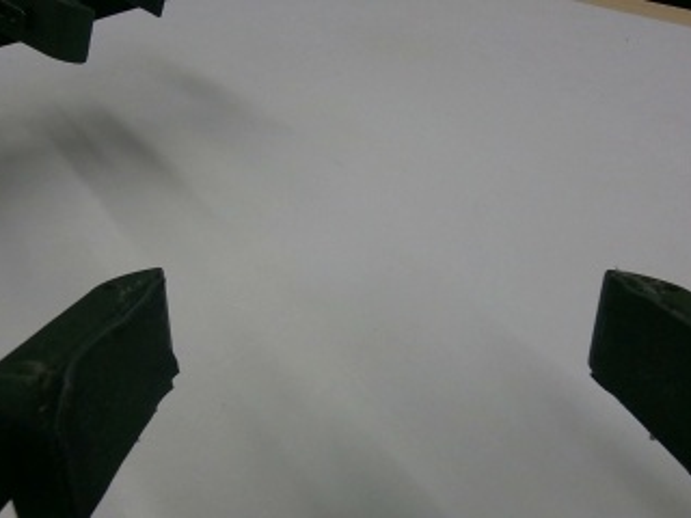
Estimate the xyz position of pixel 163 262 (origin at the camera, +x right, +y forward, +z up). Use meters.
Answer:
(-0.082, 0.210, -0.001)

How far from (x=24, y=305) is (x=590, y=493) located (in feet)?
0.727

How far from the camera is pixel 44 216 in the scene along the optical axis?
23.6cm

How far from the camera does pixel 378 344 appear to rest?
175 mm

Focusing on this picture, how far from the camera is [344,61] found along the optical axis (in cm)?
34.2

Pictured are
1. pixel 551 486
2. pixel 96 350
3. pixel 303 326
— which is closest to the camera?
pixel 96 350

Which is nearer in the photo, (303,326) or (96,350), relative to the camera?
(96,350)

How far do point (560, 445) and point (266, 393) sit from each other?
9.7cm

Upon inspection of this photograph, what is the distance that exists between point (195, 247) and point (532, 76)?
0.245 meters

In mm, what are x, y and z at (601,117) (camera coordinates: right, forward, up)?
(148, 273, 82)

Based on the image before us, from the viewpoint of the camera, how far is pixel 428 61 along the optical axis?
33.5 centimetres

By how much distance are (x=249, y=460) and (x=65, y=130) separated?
0.833 feet

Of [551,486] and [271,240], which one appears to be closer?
[551,486]

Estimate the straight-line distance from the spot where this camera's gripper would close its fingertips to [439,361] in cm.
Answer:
6.9

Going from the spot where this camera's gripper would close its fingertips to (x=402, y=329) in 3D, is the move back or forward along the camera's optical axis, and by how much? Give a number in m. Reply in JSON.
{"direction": "forward", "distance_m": 0.066}

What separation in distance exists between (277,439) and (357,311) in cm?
5.7

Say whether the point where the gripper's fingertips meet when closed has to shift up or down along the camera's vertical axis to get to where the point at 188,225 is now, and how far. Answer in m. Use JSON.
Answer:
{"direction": "up", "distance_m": 0.025}

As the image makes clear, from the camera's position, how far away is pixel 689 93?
0.937ft

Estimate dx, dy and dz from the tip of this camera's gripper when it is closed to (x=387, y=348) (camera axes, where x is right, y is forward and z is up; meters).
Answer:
(0.008, 0.061, -0.025)

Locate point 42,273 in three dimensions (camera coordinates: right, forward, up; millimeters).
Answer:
(-137, 208, -6)

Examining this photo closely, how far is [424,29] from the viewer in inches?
14.81

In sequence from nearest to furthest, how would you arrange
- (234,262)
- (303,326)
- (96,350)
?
(96,350), (303,326), (234,262)

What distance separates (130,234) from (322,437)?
139 millimetres

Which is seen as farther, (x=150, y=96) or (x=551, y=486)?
(x=150, y=96)

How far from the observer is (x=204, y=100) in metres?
0.314

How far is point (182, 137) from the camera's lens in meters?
0.282

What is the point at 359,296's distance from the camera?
191 mm
